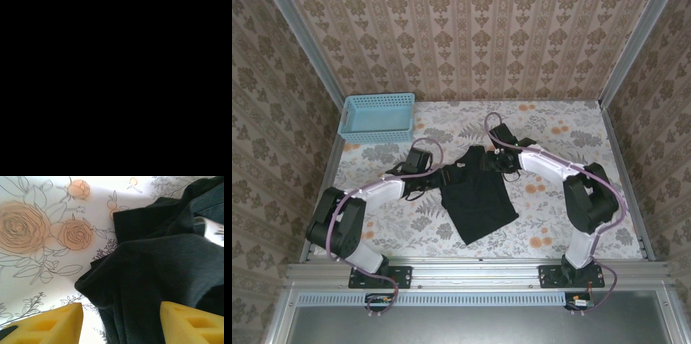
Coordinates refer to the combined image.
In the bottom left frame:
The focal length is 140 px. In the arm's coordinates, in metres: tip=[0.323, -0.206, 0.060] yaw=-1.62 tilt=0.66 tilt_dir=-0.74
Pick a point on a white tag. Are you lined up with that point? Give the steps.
White tag: pixel (217, 233)
Going straight down, the gripper lands at: (109, 300)
Gap right in the picture ≈ 0.074 m
Gap up in the picture ≈ 0.051 m
Picture right, in the arm's axes = (cos(yaw), sin(yaw)) = (cos(-1.62), sin(-1.62)) = (-0.049, -0.999)
Picture up, in the arm's axes = (-sin(yaw), cos(yaw)) = (0.999, -0.049)
Move = gap right × picture right + gap up × picture up = 0.074 × (-0.049, -0.999) + 0.051 × (0.999, -0.049) = (0.047, -0.076) m
New position = tip + move = (0.323, -0.206) + (0.047, -0.076) = (0.370, -0.282) m
Distance to move = √(0.047² + (-0.076)²) = 0.089 m
Lined up (within 0.02 m)? 0.089 ≥ 0.02, so no
